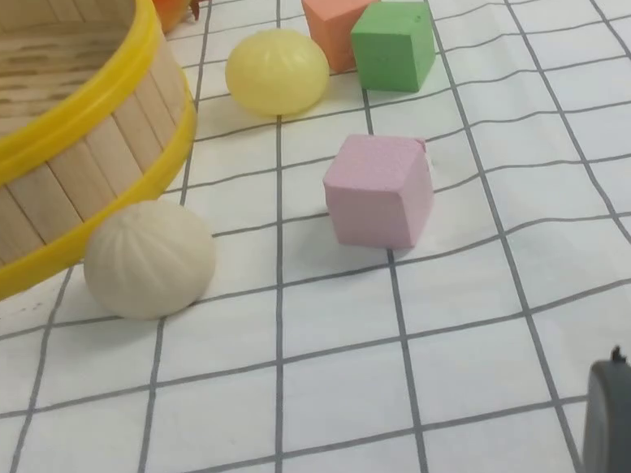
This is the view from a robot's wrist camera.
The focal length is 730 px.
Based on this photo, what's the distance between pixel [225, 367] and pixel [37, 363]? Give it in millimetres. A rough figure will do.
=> approximately 80 mm
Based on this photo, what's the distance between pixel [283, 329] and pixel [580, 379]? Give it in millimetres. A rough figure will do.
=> approximately 121 mm
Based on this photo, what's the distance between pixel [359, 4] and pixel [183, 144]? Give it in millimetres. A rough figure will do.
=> approximately 125 mm
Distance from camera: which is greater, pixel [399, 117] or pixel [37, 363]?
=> pixel [399, 117]
